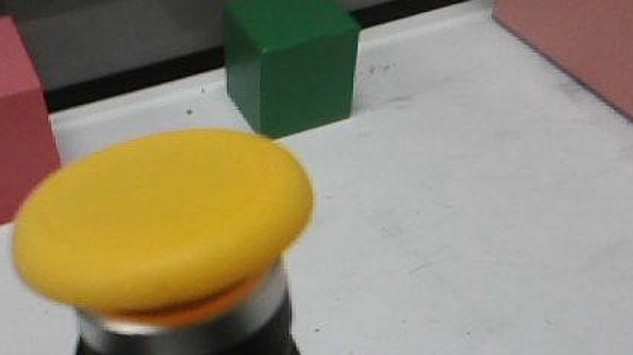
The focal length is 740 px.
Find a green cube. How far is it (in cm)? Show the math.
Location: (289, 36)
Edges: (225, 62), (355, 56)
Size in pixels = sqrt((355 - 225)^2 + (62 - 56)^2) = 130 px
Real size ≈ 6.3 cm
Depth = focal length * real size / size in pixels = 740 * 6.3 / 130 = 35.9 cm
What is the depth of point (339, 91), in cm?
35.0
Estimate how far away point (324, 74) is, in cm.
34.0
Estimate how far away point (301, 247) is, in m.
0.307
